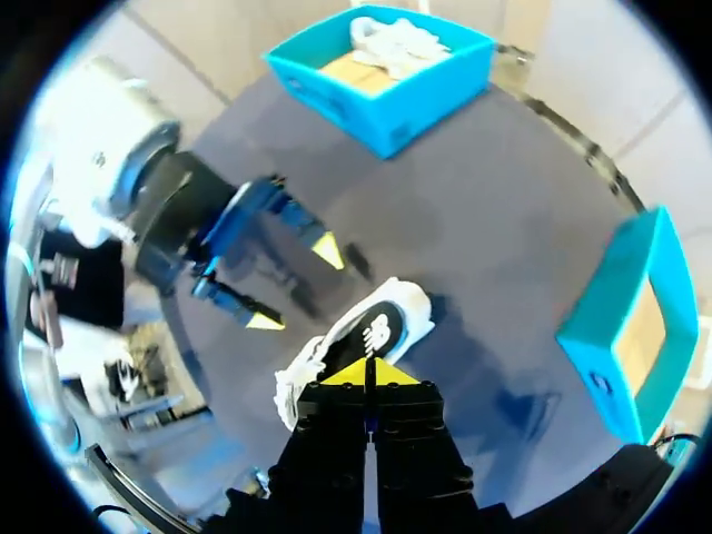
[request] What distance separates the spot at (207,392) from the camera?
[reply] 15.3 inches.
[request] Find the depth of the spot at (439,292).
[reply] 12.9 inches.
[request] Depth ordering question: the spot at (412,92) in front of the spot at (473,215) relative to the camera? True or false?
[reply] True.
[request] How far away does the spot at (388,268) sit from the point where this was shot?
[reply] 13.6 inches.
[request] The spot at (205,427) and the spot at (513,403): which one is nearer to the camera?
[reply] The spot at (513,403).
